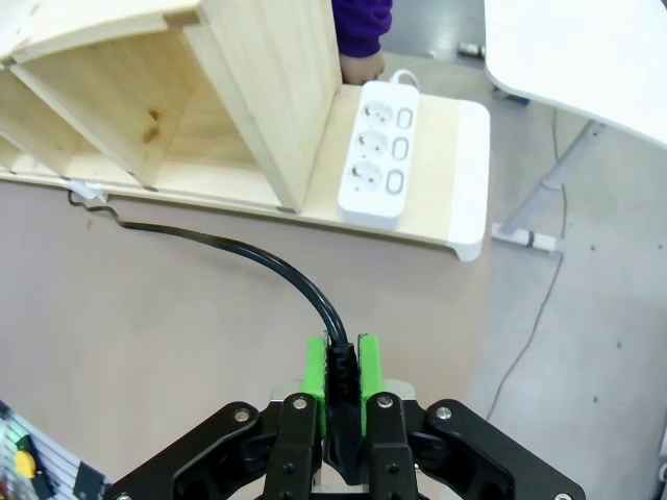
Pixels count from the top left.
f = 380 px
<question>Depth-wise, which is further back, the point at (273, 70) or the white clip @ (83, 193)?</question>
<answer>The white clip @ (83, 193)</answer>
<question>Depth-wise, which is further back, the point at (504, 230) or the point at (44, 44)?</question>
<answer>The point at (504, 230)</answer>
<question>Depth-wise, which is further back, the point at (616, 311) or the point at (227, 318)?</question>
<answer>The point at (616, 311)</answer>
